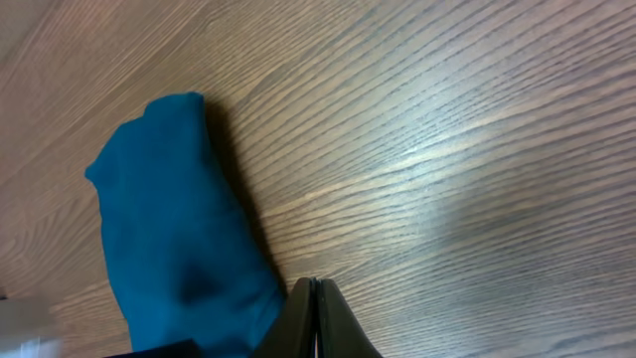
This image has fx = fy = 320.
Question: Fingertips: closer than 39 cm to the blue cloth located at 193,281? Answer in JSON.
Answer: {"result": true}

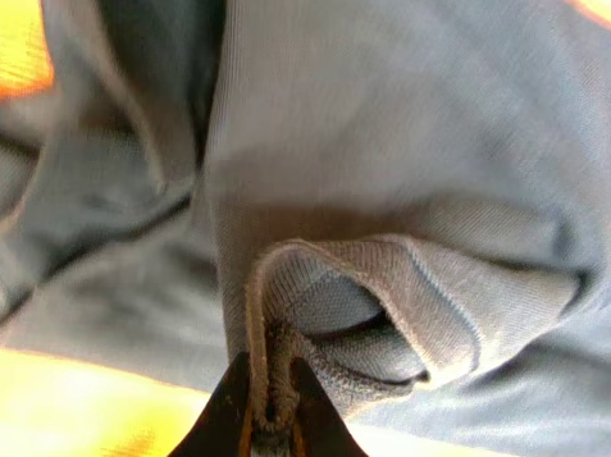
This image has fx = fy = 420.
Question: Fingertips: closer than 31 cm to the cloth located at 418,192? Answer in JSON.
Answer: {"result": true}

